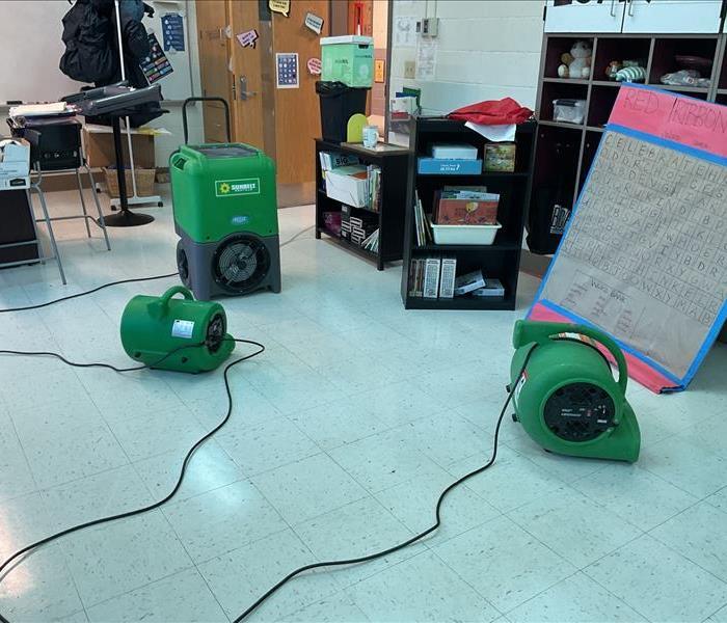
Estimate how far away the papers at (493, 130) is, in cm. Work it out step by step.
Edge pixels: (464, 125), (516, 127)
Actual span: about 27.0 cm
Span in the image = sqrt((516 - 464)^2 + (127 - 125)^2) = 52 px
Focal length: about 670 px
Depth = focal length * actual span / span in the image = 670 * 27.0 / 52 = 347.9 cm
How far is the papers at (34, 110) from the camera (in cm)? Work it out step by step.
Edge pixels: (8, 111), (67, 108)
Actual span: about 37.6 cm
Span in the image = sqrt((67 - 8)^2 + (111 - 108)^2) = 59 px
Depth = focal length * actual span / span in the image = 670 * 37.6 / 59 = 427.0 cm
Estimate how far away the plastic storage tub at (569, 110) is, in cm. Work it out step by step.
Edge pixels: (552, 111), (586, 111)
Actual span: about 19.8 cm
Span in the image = 586 - 552 = 34 px
Depth = focal length * actual span / span in the image = 670 * 19.8 / 34 = 390.2 cm
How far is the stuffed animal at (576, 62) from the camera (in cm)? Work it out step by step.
Edge pixels: (578, 40), (578, 79)
Actual span: about 22.0 cm
Span in the image = 79 - 40 = 39 px
Depth = focal length * actual span / span in the image = 670 * 22.0 / 39 = 377.9 cm
